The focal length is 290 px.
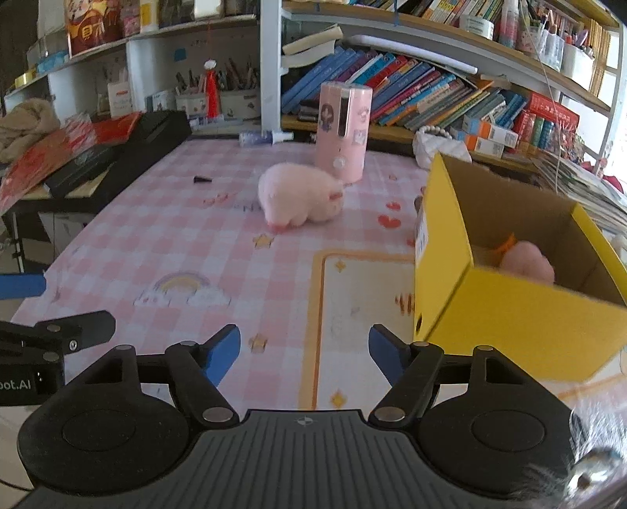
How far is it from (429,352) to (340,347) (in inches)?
6.44

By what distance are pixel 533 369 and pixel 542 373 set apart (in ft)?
0.058

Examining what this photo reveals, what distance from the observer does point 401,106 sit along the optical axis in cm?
60.5

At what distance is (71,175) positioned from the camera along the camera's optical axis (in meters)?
0.410

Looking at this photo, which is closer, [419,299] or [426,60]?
[419,299]

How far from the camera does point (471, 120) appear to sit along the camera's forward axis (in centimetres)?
55.3

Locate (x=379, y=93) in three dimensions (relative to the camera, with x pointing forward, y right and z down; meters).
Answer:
(0.591, 0.179, -0.390)

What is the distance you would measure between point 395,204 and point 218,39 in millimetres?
772

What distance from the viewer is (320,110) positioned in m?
0.412

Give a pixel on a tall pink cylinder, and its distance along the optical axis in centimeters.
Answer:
[344,131], 40.4 centimeters

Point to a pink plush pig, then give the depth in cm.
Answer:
(300,198), 34.4 cm

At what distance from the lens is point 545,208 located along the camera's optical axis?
288 millimetres

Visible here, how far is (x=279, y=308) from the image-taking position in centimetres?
27.4

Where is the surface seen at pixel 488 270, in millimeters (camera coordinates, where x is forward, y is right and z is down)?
(152, 112, 6)

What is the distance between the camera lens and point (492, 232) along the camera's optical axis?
0.341 m

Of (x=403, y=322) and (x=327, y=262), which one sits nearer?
(x=403, y=322)

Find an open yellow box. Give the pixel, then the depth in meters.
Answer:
(506, 309), 0.165 meters

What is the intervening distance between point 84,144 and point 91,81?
57.6 centimetres

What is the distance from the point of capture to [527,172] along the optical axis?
0.574 meters

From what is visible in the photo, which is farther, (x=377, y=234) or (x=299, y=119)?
(x=299, y=119)
